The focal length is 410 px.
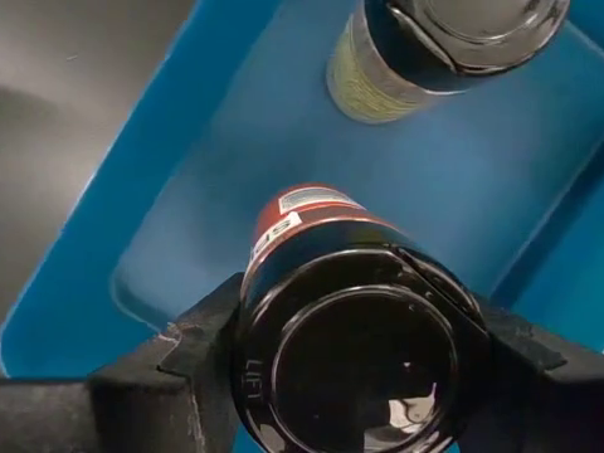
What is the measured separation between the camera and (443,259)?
20.7 centimetres

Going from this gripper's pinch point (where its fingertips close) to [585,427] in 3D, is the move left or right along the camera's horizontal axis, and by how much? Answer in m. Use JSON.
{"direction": "right", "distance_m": 0.024}

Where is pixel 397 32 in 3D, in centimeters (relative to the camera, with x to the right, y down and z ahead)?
(2.2, -4.4, 9.2)

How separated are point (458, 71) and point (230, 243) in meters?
0.138

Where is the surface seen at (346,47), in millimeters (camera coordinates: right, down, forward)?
(15, -61, 139)

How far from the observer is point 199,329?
74 mm

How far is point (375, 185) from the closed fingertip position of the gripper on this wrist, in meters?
0.102

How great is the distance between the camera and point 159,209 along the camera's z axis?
197 mm

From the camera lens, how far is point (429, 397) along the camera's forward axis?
7.0 centimetres

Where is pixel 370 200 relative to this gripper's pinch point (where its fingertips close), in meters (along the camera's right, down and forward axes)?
(0.022, -0.031, 0.092)

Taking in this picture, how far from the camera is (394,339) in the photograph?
0.222 feet

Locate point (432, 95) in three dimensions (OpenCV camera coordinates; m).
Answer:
(0.037, -0.037, 0.116)

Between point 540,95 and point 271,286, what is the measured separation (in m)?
0.191

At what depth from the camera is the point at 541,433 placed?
59mm

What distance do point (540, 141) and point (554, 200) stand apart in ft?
0.102

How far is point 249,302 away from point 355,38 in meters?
0.090

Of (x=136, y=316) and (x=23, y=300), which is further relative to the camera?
(x=136, y=316)

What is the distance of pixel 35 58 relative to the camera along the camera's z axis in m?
0.186

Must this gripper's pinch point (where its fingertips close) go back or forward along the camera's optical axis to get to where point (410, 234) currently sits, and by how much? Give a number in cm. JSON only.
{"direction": "forward", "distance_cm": 9.6}

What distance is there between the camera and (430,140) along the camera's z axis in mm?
199

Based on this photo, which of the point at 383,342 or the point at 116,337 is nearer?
the point at 383,342

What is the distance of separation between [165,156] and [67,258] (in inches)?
2.26

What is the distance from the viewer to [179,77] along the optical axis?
0.140 m

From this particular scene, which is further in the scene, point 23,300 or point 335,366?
point 23,300

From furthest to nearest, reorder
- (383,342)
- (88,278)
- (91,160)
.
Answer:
(91,160) → (88,278) → (383,342)

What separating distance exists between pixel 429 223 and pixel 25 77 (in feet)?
0.665

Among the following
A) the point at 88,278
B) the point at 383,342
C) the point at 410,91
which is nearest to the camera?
the point at 383,342
